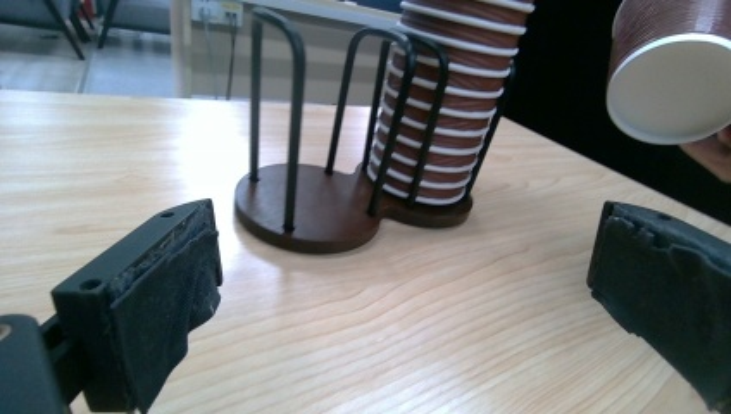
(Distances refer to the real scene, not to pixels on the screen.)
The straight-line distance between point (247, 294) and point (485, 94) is 20 centimeters.
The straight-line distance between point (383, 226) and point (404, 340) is 11 centimeters.
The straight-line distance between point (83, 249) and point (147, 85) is 255 centimeters.
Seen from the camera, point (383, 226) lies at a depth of 29 centimeters.
